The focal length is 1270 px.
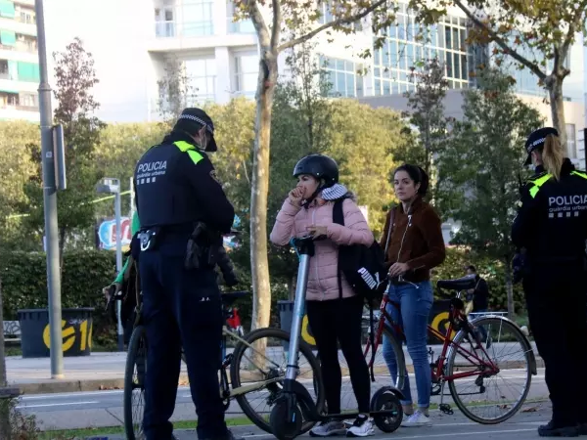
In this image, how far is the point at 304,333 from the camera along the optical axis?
10.0 meters

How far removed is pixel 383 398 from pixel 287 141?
26.3 m

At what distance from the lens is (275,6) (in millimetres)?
18728

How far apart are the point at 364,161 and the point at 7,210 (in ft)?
89.7

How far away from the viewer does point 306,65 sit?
34187mm

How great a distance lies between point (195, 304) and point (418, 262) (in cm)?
243

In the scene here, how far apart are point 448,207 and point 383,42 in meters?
13.7

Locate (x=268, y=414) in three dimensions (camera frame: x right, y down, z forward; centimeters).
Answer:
(-17, 130, 851)

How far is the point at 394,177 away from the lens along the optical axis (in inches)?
376

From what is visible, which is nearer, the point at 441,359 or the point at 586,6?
the point at 441,359

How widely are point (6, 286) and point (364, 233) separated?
84.9ft

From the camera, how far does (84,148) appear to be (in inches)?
1327

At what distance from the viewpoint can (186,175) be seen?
7433mm

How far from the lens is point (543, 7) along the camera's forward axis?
18.4 meters

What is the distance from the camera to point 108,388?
58.2 feet

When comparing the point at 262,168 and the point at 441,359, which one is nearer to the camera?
the point at 441,359

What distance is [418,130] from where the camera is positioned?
35903 mm

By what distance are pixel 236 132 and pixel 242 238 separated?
27.7 meters

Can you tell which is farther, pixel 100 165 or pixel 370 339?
pixel 100 165

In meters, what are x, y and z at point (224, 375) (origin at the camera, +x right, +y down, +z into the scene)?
(-0.45, 1.02, 8.32)

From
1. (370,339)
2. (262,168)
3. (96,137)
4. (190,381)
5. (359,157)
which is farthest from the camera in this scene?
(359,157)

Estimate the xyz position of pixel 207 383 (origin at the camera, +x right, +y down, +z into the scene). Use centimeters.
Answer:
(-50, 97, 752)

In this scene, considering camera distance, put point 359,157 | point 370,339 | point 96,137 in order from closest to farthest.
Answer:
point 370,339, point 96,137, point 359,157
